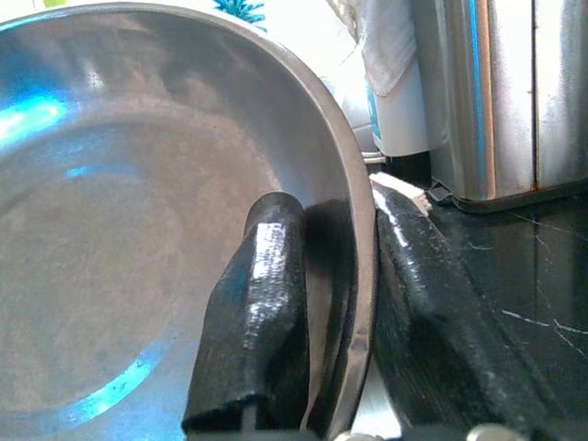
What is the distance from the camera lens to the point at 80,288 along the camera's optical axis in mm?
125

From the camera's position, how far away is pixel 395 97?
1.177 feet

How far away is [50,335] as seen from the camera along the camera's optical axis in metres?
0.118

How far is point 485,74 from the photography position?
10.22 inches

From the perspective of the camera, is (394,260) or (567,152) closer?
(394,260)

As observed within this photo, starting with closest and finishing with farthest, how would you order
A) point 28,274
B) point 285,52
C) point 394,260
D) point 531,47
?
point 394,260, point 285,52, point 28,274, point 531,47

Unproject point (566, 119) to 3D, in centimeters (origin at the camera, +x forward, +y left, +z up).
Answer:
(26.6, -20.1, 6.9)

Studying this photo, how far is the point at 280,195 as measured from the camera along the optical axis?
0.085 meters

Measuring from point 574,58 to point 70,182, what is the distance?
31.7cm

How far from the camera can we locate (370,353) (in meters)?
0.064

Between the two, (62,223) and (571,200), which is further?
(571,200)

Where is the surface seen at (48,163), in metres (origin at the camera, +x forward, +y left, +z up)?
(0.153, 0.100, 0.021)

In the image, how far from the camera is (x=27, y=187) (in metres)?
0.149

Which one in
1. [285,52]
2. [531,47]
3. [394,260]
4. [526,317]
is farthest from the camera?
[531,47]

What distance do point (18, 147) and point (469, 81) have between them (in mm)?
278

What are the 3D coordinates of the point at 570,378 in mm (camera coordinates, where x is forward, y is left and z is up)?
(147, -113, -66)

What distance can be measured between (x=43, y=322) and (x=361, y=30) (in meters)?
0.376

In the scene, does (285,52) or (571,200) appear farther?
(571,200)

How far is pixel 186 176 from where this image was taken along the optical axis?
13.7 centimetres

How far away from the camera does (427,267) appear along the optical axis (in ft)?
0.202

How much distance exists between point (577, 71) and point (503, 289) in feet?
0.558

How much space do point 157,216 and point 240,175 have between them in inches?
1.34
